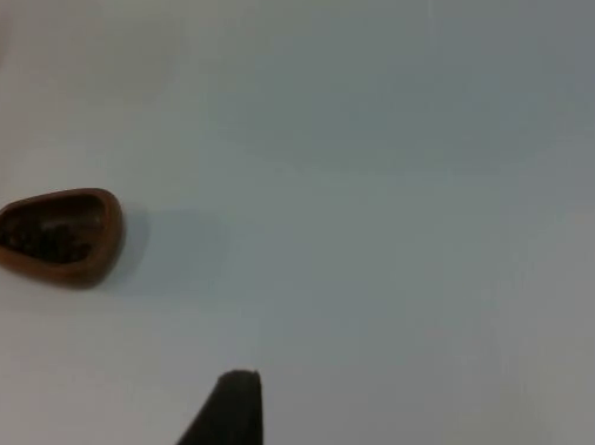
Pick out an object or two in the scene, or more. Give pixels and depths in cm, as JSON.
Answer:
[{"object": "cup", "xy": [52, 236], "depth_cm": 48.7}]

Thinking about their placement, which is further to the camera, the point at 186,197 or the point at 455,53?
the point at 455,53

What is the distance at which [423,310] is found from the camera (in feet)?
1.473

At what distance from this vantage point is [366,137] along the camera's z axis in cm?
55.2

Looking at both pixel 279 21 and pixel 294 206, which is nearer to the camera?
pixel 294 206

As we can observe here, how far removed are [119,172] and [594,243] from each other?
0.338 metres

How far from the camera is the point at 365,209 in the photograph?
0.505 m

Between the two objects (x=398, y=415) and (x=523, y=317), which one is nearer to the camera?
(x=398, y=415)

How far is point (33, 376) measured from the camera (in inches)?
16.89

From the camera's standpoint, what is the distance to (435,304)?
451mm

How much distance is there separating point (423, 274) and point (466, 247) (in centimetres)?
3.8

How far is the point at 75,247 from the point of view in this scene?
47.8 centimetres

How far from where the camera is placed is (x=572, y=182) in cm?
51.5

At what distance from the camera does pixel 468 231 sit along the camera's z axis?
48.9cm

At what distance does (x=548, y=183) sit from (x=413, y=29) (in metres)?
0.205

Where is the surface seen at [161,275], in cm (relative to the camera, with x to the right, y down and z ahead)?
(-9.0, 3.5, 47.3)

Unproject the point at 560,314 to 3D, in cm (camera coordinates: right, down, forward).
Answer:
(16.1, 5.6, 44.4)

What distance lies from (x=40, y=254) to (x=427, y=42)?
36.7 centimetres
